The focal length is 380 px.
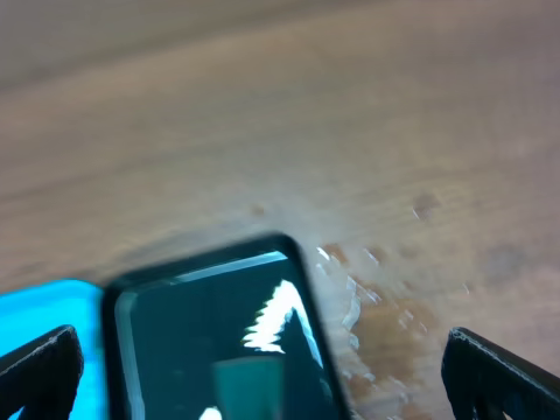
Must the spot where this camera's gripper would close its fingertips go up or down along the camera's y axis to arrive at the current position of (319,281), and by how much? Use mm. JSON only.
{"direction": "down", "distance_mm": 31}

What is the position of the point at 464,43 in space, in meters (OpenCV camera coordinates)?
(0.210, -0.189, 0.438)

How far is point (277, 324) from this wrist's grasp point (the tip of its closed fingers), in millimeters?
250

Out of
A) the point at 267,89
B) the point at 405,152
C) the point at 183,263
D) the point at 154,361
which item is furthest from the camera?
the point at 267,89

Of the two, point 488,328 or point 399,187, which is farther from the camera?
point 399,187

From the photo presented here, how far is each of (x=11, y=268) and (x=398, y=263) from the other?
38.1 centimetres

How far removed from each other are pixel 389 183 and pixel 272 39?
22.6cm

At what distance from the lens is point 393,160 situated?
0.39 metres

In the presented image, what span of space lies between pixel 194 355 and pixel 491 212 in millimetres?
305

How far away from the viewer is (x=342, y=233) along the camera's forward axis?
0.37 meters

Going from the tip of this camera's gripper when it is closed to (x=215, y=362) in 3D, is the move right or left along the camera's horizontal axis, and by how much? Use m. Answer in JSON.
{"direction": "left", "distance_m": 0.051}

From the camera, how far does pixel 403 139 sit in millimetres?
399

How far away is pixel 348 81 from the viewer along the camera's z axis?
0.43 m

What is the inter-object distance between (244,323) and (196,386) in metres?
0.07

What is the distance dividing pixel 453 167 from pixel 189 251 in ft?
0.90

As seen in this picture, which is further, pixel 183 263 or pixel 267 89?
pixel 267 89

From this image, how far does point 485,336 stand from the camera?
0.33m

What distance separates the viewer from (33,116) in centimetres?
43.0

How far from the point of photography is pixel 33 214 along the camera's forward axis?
38.6 cm

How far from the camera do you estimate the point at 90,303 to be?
34.8 cm

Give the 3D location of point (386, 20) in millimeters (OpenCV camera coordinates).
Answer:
(127, -226, 455)

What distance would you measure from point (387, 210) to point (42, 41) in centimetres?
43.9

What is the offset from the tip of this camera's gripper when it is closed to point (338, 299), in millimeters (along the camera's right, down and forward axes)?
(58, 46, 250)

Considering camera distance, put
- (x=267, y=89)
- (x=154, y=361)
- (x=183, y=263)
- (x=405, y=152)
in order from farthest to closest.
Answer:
(x=267, y=89), (x=405, y=152), (x=183, y=263), (x=154, y=361)

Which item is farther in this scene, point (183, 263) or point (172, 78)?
point (172, 78)

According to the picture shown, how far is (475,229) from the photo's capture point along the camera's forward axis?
0.36 meters

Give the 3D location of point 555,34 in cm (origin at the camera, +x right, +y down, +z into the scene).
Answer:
(30.9, -19.7, 43.7)
